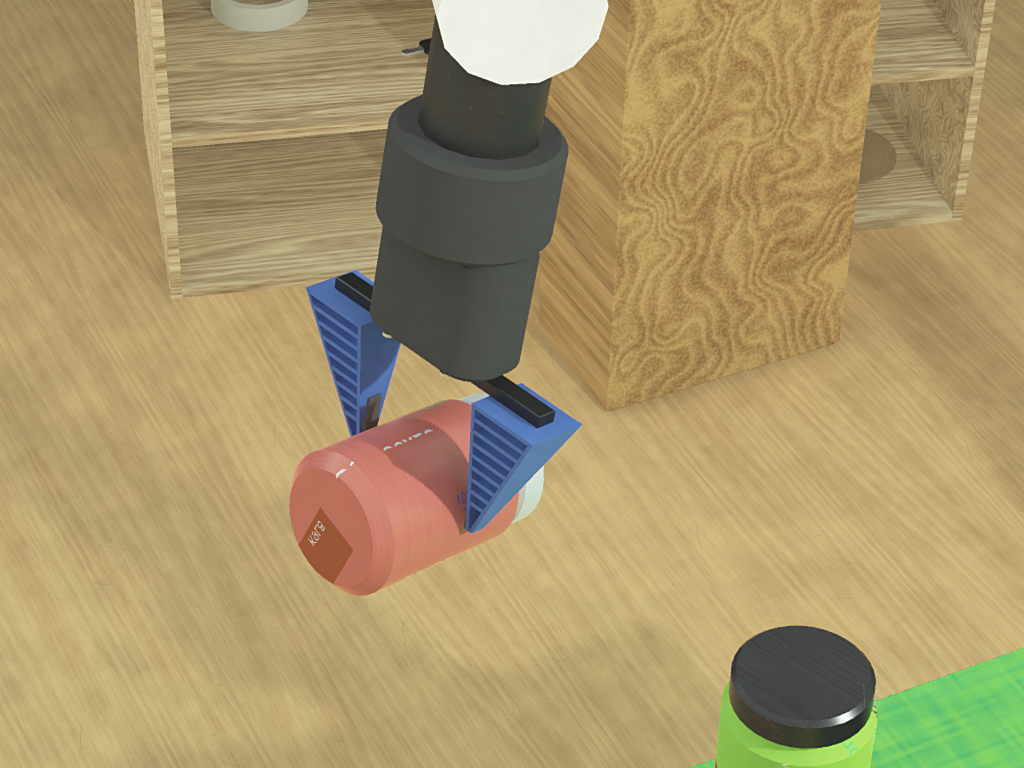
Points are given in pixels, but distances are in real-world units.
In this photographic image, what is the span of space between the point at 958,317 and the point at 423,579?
61.0 cm

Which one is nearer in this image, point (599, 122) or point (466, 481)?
point (466, 481)

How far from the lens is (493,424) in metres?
1.063

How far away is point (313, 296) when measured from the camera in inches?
44.00

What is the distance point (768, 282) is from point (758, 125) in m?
0.173

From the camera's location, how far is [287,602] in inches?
84.13

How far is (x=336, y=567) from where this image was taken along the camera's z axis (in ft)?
3.604

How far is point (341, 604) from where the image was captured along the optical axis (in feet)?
7.009

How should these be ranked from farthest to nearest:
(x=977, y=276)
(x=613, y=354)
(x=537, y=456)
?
(x=977, y=276), (x=613, y=354), (x=537, y=456)

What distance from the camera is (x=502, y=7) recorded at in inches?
38.09

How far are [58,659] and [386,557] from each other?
41.59 inches

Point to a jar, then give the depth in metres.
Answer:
[798, 703], 1.002 metres

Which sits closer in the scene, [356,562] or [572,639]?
[356,562]

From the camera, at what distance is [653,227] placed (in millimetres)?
2226

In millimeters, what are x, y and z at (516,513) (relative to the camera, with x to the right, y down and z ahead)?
(2, 56, 1140)

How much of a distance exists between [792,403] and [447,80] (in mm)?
1382

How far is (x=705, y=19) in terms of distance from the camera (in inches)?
83.43

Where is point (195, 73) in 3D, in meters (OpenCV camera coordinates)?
(-0.290, -0.285, 2.430)
